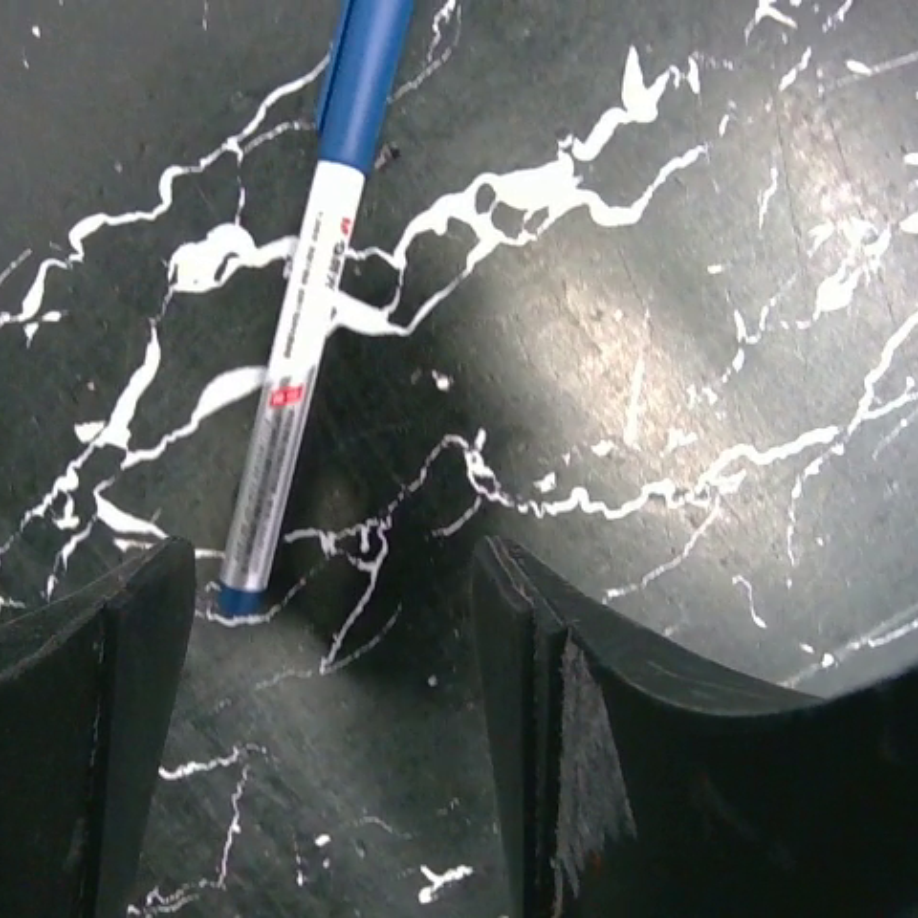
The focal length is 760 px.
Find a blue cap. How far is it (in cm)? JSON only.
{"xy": [364, 56], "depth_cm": 14.7}
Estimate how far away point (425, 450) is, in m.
0.17
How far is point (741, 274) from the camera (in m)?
0.15
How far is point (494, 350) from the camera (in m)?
0.16
